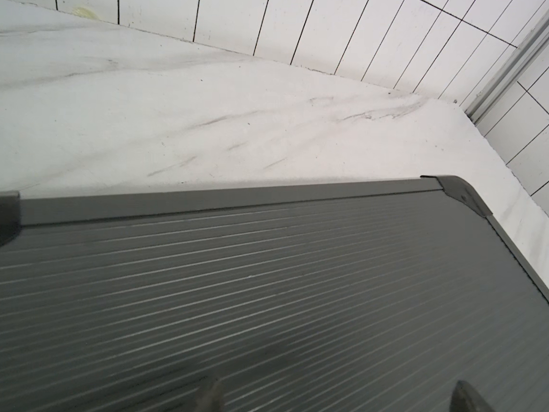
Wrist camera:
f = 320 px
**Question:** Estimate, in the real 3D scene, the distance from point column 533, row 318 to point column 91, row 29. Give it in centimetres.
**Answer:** 51.0

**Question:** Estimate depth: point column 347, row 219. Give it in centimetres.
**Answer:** 27.1

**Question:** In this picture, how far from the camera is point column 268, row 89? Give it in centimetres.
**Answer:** 40.8

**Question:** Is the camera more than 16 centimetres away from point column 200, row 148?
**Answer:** Yes

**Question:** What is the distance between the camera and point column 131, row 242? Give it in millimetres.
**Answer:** 198

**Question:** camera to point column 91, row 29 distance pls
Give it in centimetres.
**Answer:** 35.4

